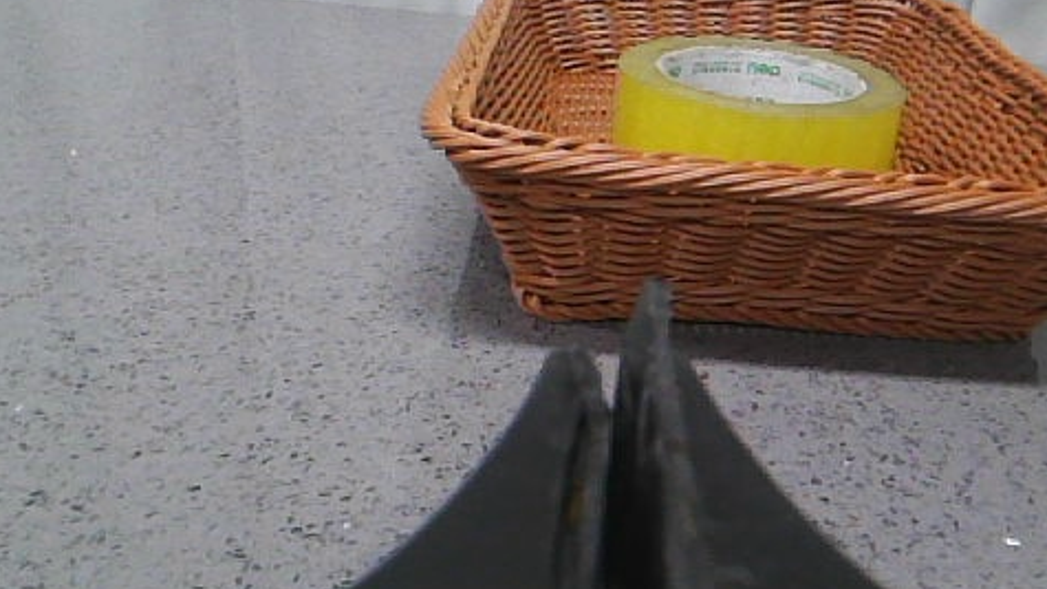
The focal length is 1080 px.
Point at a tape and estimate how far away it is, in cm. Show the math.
Pixel: (717, 98)
Edge pixels: (617, 86), (900, 116)
Apparent size = √((900 - 617)² + (116 - 86)²) = 285 px
Physical size ≈ 10.5 cm
Distance = focal length · physical size / apparent size = 1080 · 10.5 / 285 = 39.8 cm
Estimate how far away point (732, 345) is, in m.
0.350
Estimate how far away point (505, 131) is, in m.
0.310
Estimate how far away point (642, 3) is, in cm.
61.3
